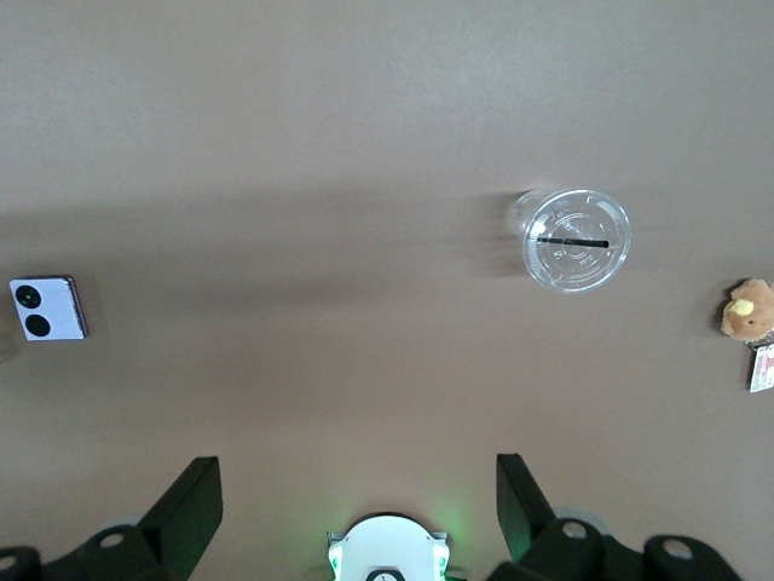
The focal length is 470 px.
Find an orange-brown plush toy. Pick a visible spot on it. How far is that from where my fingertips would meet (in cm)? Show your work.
Where the fingertips would meet: at (359, 462), depth ≈ 16.4 cm
Orange-brown plush toy: at (747, 315), depth ≈ 55.7 cm
Forward = object depth − fingertip depth = 55.7 − 16.4 = 39.3 cm
Right of the fingertips ≈ 44.1 cm
Down from the fingertips ≈ -3.2 cm
Straight-line distance = √(forward² + right² + down²) = √(39.3² + 44.1² + (-3.2)²) = 59.2 cm
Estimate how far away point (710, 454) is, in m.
0.663
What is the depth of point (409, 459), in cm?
67.9
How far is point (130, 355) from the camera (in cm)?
63.4
